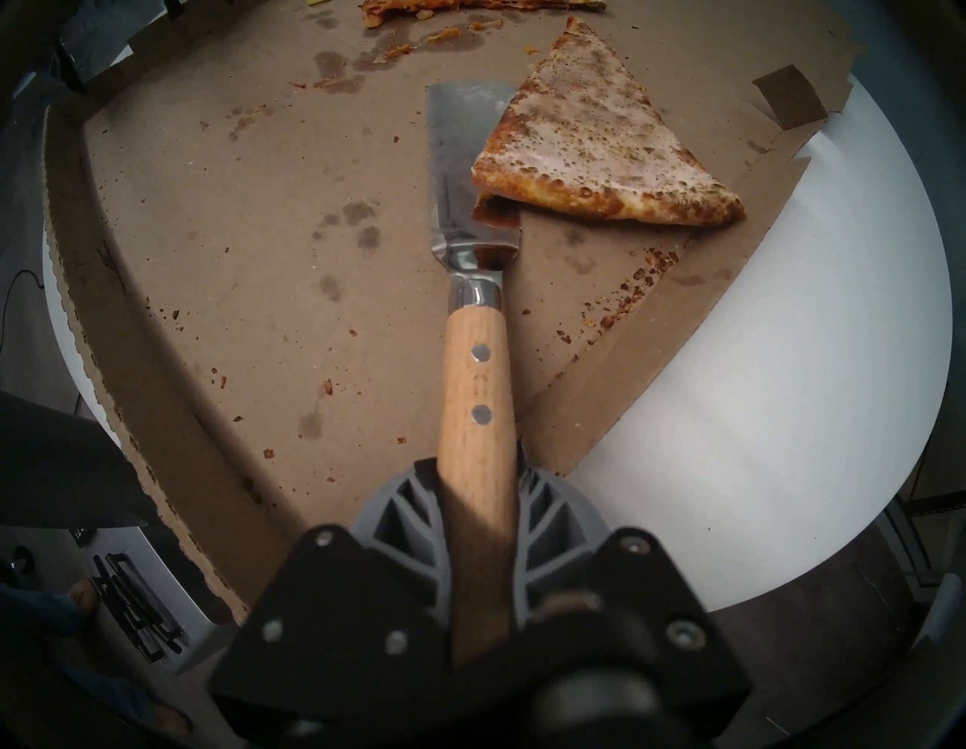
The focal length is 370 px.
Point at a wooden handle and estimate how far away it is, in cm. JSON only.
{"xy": [477, 448], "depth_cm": 9.6}
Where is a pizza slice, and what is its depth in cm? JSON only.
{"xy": [582, 144], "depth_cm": 17.7}
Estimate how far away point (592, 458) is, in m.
0.15
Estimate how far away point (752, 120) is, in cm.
22.3
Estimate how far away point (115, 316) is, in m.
0.14
